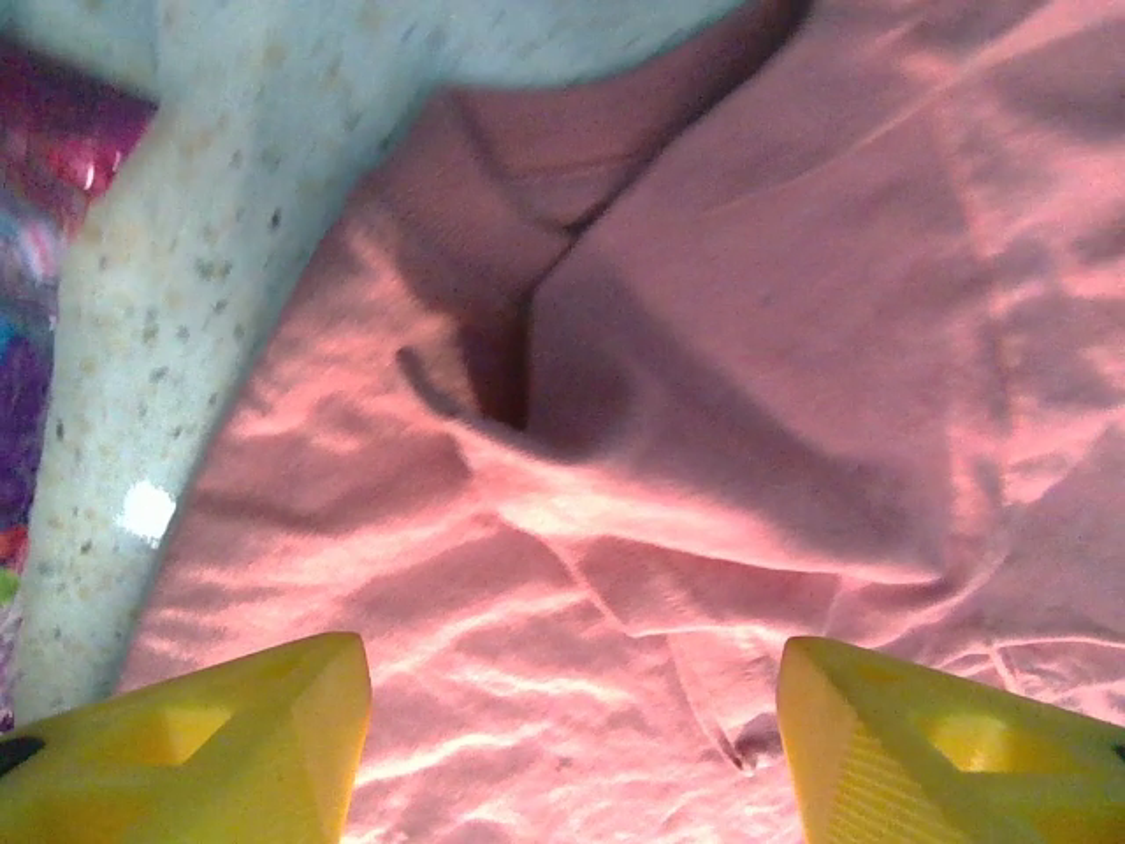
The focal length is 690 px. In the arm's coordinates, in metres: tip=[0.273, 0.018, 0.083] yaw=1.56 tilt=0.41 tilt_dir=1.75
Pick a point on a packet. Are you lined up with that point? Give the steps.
Packet: at (72, 127)
Where the gripper would land: (446, 458)
Offset right in the image ≈ -0.054 m
Offset up in the image ≈ 0.068 m
Image right, in the arm's axes = (cos(yaw), sin(yaw)) = (cos(1.56), sin(1.56)) = (0.011, 1.000)
Image up, in the arm's axes = (-sin(yaw), cos(yaw)) = (-1.000, 0.011)
Move = offset right × image right + offset up × image up = -0.054 × (0.011, 1.000) + 0.068 × (-1.000, 0.011) = (-0.069, -0.053) m
New position = tip + move = (0.273, 0.018) + (-0.069, -0.053) = (0.204, -0.035) m
Distance to move = √((-0.069)² + (-0.053)²) = 0.087 m
Lined up (within 0.02 m)? 0.087 ≥ 0.02, so no
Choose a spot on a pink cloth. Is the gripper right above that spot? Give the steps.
Pink cloth: at (537, 589)
Where the gripper would land: (446, 458)
Offset right in the image ≈ 0.020 m
Offset up in the image ≈ -0.043 m
Image right, in the arm's axes = (cos(yaw), sin(yaw)) = (cos(1.56), sin(1.56)) = (0.011, 1.000)
Image up, in the arm's axes = (-sin(yaw), cos(yaw)) = (-1.000, 0.011)
Move = offset right × image right + offset up × image up = 0.020 × (0.011, 1.000) + (-0.043) × (-1.000, 0.011) = (0.043, 0.020) m
New position = tip + move = (0.273, 0.018) + (0.043, 0.020) = (0.316, 0.038) m
Distance to move = √(0.043² + 0.020²) = 0.047 m
Lined up (within 0.02 m)? 0.047 ≥ 0.02, so no
